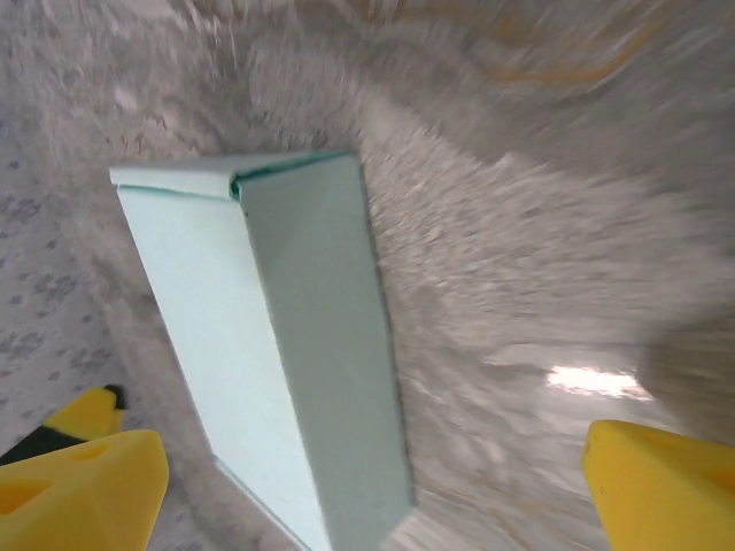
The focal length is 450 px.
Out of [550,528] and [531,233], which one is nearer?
[531,233]

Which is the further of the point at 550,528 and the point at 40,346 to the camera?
the point at 40,346

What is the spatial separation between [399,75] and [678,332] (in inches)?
3.37

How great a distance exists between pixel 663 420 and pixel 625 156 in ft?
0.190

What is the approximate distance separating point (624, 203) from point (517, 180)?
0.90 inches

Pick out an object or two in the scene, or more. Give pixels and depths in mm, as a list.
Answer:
- paper box (277,380): 136 mm
- marble table (551,230): 99 mm

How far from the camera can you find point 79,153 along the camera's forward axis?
0.371m

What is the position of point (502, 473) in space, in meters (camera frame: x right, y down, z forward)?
(0.042, 0.062, 0.141)

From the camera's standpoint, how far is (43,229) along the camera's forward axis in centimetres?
61.5

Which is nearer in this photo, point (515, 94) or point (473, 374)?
point (515, 94)

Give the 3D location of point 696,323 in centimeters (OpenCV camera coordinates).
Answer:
(6.3, 0.9, 8.5)

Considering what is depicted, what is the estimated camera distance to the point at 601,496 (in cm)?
8.9

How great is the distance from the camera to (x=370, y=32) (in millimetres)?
114

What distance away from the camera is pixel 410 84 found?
11.1 centimetres

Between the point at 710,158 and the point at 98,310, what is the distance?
70.8cm

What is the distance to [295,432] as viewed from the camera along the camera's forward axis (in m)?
0.141

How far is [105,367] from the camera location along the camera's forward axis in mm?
639

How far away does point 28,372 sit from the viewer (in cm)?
59.3
